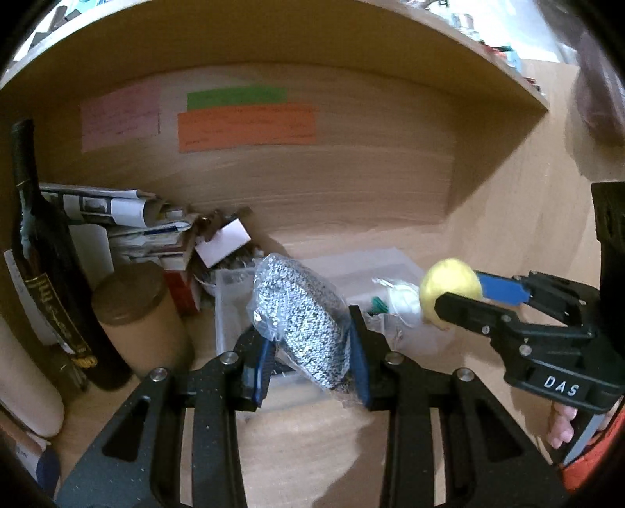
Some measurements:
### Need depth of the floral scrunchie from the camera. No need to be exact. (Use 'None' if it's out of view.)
None

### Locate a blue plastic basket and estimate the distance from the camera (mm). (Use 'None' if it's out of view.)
None

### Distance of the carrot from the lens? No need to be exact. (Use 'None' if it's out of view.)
None

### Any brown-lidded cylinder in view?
yes

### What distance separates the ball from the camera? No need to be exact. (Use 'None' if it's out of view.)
Roughly 136 mm from the viewpoint.

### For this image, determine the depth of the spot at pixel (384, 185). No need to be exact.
I'd estimate 415 mm.

